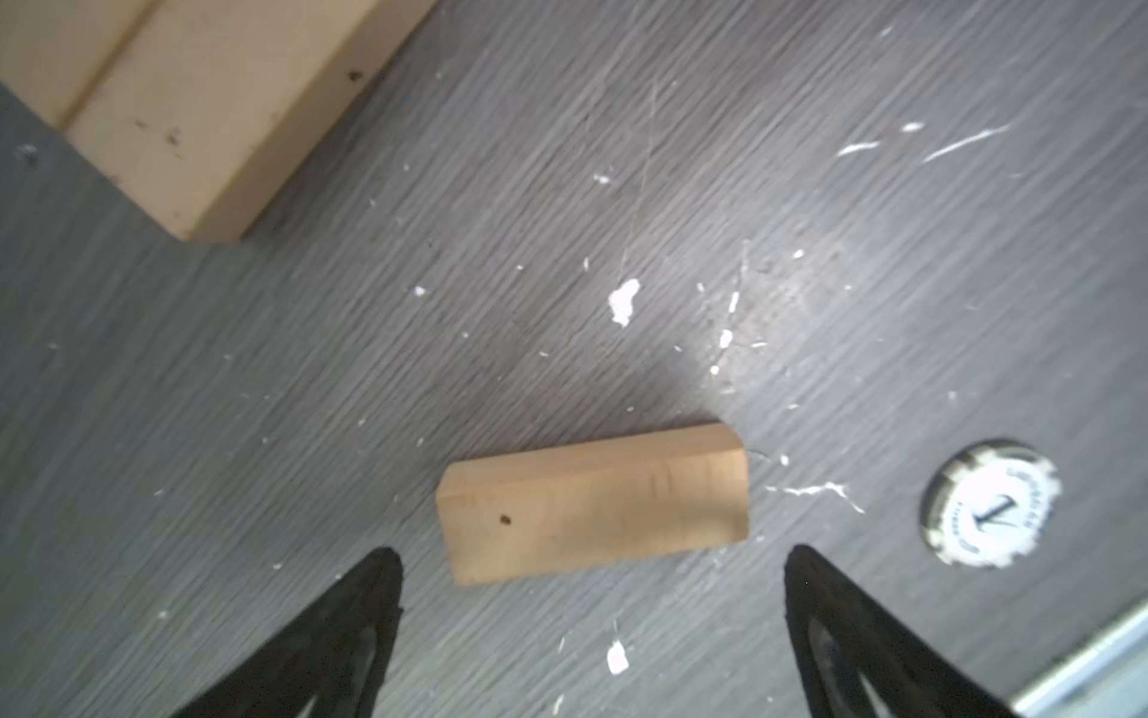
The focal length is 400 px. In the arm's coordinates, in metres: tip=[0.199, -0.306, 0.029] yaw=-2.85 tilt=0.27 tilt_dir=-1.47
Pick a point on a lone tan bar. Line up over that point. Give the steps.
Lone tan bar: at (594, 503)
Spot straight below the gripper: (581, 560)
Offset right in the image ≈ 0.003 m
Offset up in the image ≈ 0.015 m
Image right, in the arm's axes = (cos(yaw), sin(yaw)) = (cos(-2.85), sin(-2.85)) = (-0.958, -0.287)
Image up, in the arm's axes = (-sin(yaw), cos(yaw)) = (0.287, -0.958)
Move = offset right * image right + offset up * image up = 0.003 * (-0.958, -0.287) + 0.015 * (0.287, -0.958) = (0.001, -0.015) m
New position = tip + move = (0.199, -0.306) + (0.001, -0.015) = (0.200, -0.321) m
Length of the move = sqrt(0.001^2 + (-0.015)^2) = 0.015 m
Lined up before moving (within 0.02 m)? 0.015 < 0.02, so yes
